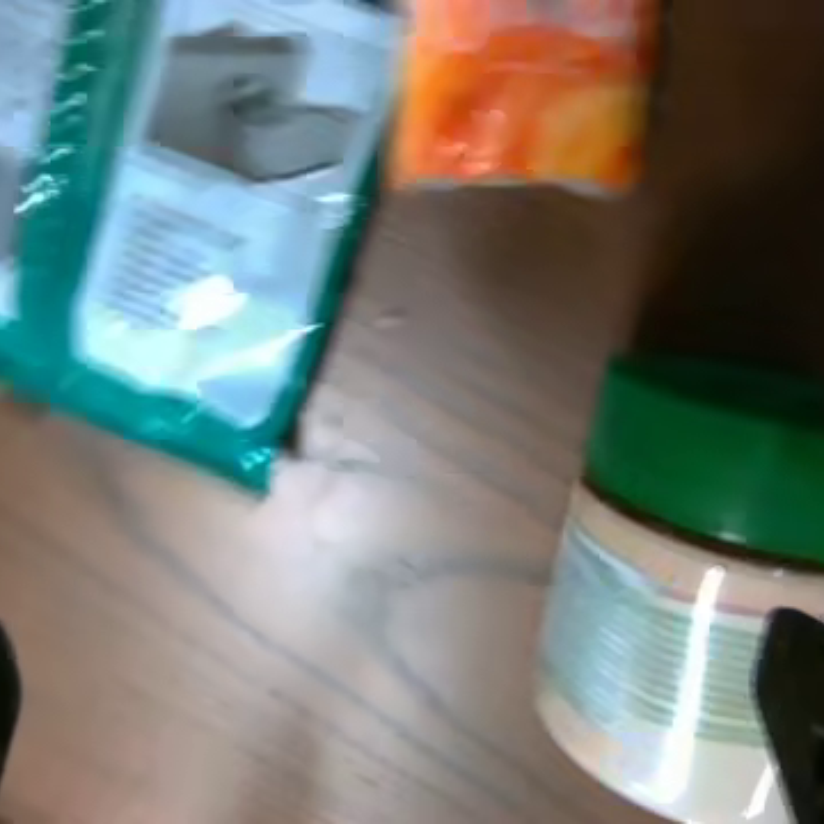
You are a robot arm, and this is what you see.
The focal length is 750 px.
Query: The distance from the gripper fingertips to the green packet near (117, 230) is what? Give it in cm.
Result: 14.3 centimeters
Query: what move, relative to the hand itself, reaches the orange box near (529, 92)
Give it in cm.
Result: 3.0 centimeters right; 6.7 centimeters up; 8.7 centimeters forward
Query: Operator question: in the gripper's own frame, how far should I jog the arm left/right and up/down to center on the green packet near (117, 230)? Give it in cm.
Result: 6.7 centimeters left; 3.3 centimeters up
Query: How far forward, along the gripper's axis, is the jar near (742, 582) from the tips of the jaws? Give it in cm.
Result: 3.4 centimeters
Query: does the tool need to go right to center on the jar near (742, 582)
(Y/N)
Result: Y
